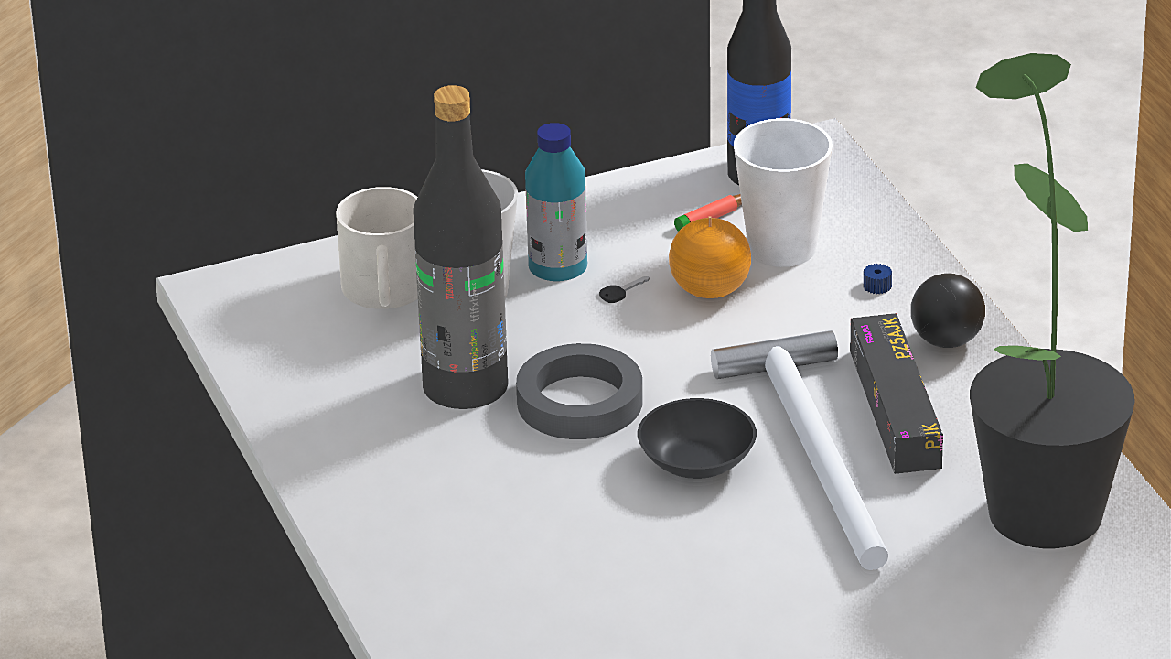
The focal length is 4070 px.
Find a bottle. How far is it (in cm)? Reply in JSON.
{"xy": [556, 207], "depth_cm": 369.0}
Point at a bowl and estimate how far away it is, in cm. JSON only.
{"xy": [696, 437], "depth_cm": 352.8}
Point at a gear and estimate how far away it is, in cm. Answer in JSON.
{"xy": [877, 278], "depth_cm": 370.0}
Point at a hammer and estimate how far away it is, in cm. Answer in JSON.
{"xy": [809, 426], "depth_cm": 350.4}
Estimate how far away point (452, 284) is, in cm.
350.1
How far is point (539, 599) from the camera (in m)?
3.357
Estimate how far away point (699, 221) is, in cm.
369.0
